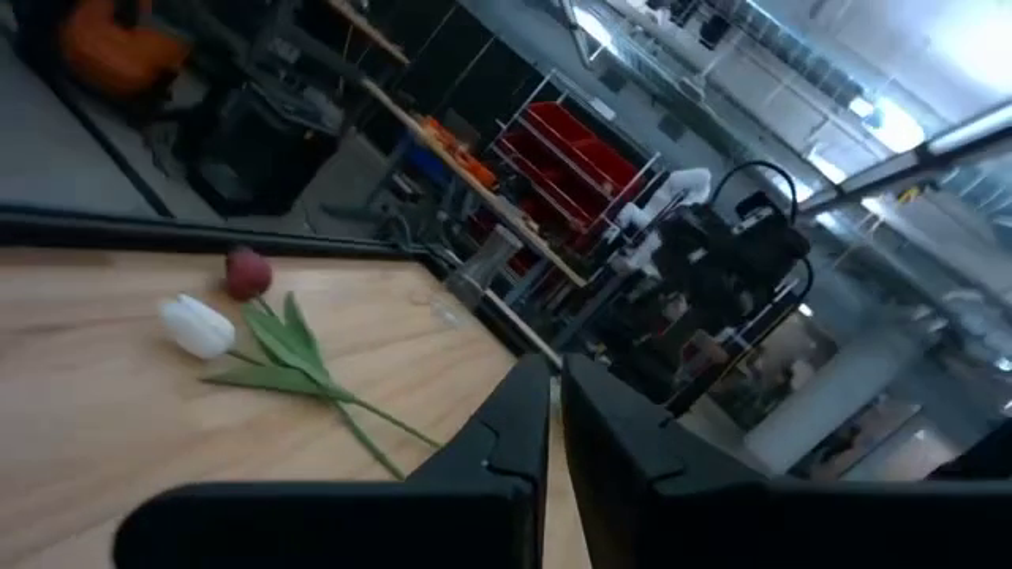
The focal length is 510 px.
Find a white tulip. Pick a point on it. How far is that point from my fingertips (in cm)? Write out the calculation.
Where the fingertips would meet: at (557, 378), depth ≈ 11.0 cm
White tulip: at (201, 331), depth ≈ 31.7 cm
Forward = object depth - fingertip depth = 31.7 - 11.0 = 20.7 cm
Right of the fingertips ≈ -20.2 cm
Down from the fingertips ≈ 0.7 cm
Total distance = √(forward² + right² + down²) = √(20.7² + (-20.2)² + 0.7²) = 28.9 cm
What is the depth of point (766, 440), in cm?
474.7
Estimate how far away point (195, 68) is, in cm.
264.0
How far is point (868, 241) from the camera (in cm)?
423.8
